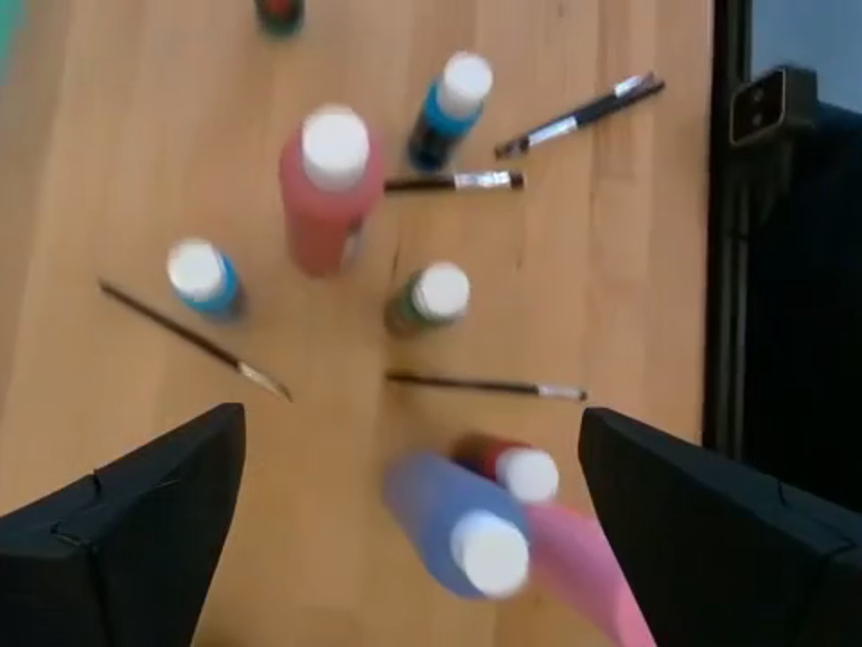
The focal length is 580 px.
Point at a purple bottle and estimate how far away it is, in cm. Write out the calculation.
Location: (457, 514)
Edge pixels: (418, 551), (507, 494)
Apparent span = √((507 − 418)² + (551 − 494)²) = 106 px
Physical span ≈ 4.7 cm
Depth = focal length × physical span ÷ apparent span = 580 × 4.7 ÷ 106 = 25.7 cm
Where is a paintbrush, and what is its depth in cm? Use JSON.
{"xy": [241, 367], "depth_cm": 38.0}
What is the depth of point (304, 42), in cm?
41.0
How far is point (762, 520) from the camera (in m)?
0.065
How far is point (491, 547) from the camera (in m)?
0.228
